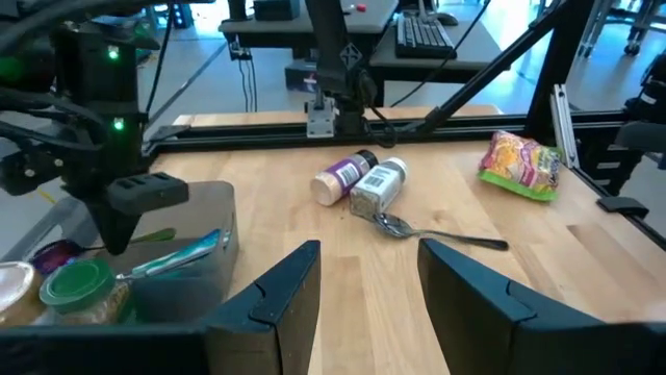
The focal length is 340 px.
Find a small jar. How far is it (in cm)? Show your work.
Pixel: (376, 191)
Edge pixels: (365, 175), (392, 202)
Size in pixels = √((392 − 365)² + (202 − 175)²) = 38 px
Physical size ≈ 5.2 cm
Distance from the camera = focal length × physical size ÷ size in pixels = 340 × 5.2 ÷ 38 = 46.5 cm
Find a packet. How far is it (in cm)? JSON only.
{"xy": [518, 166], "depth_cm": 49.9}
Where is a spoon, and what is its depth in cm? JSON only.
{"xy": [389, 223], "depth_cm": 43.7}
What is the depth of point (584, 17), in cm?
52.4
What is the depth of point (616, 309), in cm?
34.1
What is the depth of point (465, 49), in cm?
91.1
